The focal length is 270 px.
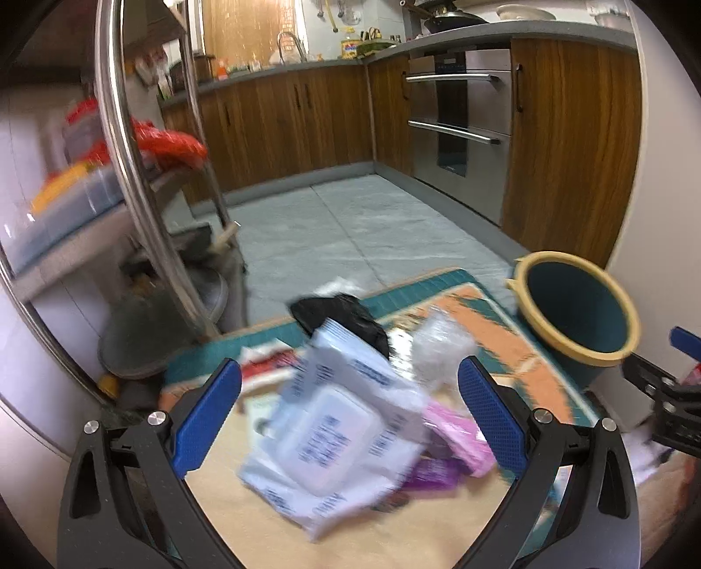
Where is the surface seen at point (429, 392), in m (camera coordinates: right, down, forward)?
(0.094, 0.119, 0.282)

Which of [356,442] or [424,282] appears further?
[424,282]

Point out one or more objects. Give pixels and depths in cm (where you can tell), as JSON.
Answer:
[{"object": "steel oven", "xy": [460, 123], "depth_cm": 77.9}, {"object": "white wet-wipe pack", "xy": [333, 442], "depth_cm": 19.4}, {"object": "black bag", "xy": [346, 320]}, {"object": "steel shelving rack", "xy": [132, 175], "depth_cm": 20.7}]

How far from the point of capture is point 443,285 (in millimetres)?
410

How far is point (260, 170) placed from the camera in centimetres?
144.0

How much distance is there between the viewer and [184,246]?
58.7 centimetres

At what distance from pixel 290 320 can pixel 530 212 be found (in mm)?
727

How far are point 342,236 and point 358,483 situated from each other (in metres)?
0.956

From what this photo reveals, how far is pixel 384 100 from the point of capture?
47.37 inches

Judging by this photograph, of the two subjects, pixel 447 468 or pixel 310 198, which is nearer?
pixel 447 468

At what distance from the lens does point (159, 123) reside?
98.9 centimetres

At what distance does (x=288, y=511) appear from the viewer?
0.570 feet

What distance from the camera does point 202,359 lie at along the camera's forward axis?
33.5 centimetres

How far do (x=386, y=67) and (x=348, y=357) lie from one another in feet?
4.810

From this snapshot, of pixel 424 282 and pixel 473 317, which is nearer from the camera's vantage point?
pixel 473 317

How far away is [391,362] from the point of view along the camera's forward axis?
0.314m

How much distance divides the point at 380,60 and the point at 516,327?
4.788 feet

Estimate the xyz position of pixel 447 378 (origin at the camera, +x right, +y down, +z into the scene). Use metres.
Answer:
(0.115, 0.104, 0.282)
